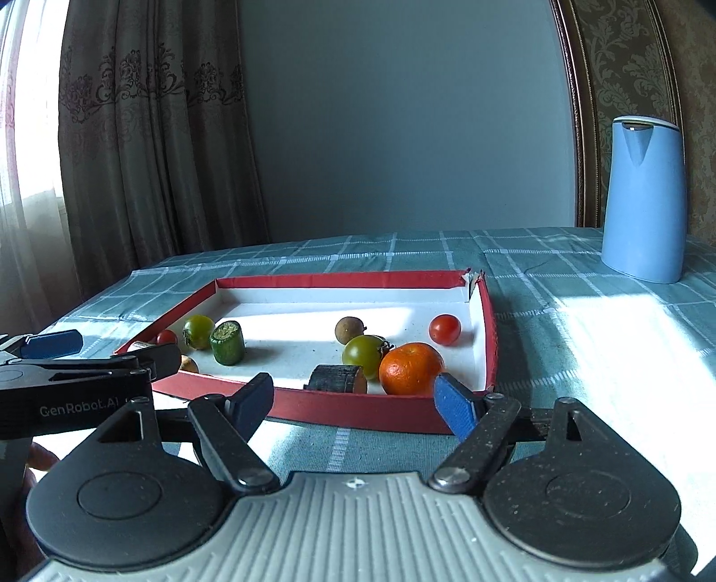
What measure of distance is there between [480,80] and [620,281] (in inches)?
33.56

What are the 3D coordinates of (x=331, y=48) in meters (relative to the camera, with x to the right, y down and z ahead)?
(-0.083, -0.933, 0.997)

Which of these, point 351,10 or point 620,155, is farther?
point 351,10

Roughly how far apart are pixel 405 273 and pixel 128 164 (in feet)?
3.001

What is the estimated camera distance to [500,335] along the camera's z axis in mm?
276

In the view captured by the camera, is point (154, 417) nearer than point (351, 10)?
Yes

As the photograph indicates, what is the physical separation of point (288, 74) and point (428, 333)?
1.272 metres

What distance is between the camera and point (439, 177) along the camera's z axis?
1.056 meters

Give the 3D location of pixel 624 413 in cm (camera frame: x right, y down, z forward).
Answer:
(17.9, 7.6, 15.7)

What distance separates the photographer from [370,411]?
0.187 meters

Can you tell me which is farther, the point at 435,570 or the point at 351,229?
the point at 351,229

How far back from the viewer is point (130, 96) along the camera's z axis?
0.695 meters

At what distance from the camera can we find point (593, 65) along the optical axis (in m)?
0.598

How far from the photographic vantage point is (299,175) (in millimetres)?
1262

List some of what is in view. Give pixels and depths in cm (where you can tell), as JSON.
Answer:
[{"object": "brown round fruit", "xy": [348, 330]}, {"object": "blue kettle", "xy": [643, 199]}, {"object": "dark cylinder", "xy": [337, 378], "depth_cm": 20.0}, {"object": "red-rimmed white tray", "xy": [358, 414], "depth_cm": 19.1}, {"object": "green tomato", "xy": [198, 331], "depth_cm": 29.5}, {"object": "red cherry tomato", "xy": [444, 329], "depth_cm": 26.6}]

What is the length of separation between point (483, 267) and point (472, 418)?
0.375m

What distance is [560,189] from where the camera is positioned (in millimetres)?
879

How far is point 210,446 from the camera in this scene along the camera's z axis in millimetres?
65
